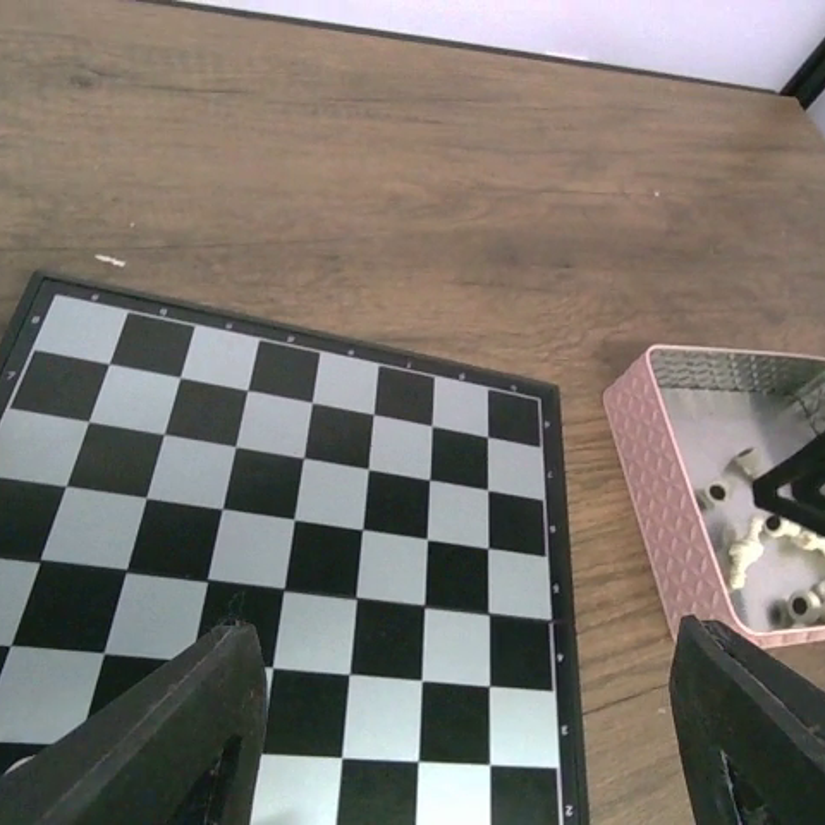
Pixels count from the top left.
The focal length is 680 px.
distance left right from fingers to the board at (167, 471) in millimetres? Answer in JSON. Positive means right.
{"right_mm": -133}
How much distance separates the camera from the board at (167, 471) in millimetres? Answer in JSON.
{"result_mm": 296}
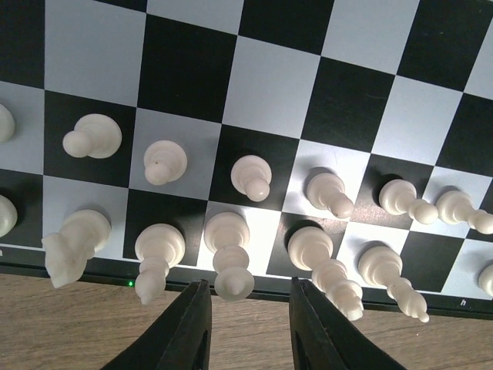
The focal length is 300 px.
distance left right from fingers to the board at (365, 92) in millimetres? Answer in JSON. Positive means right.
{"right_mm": 45}
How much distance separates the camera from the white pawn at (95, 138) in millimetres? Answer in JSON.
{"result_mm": 99}
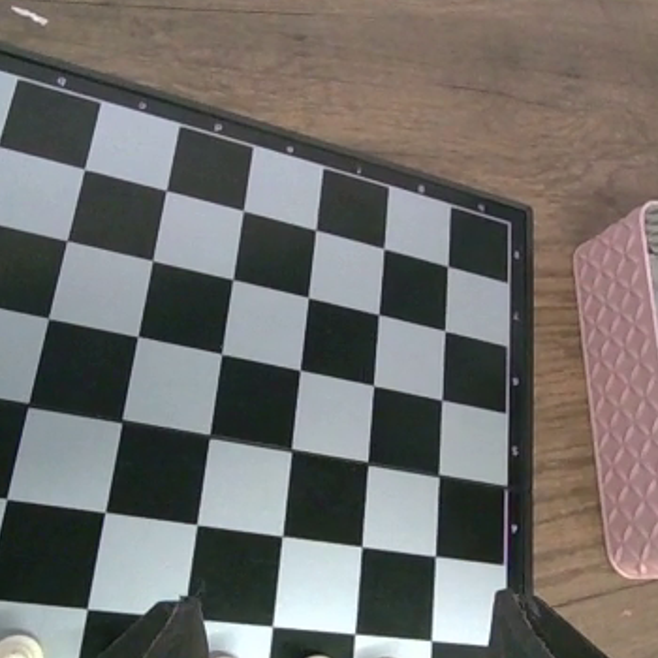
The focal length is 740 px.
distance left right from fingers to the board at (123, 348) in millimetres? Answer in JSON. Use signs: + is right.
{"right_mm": -82}
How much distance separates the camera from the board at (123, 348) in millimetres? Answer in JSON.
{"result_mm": 268}
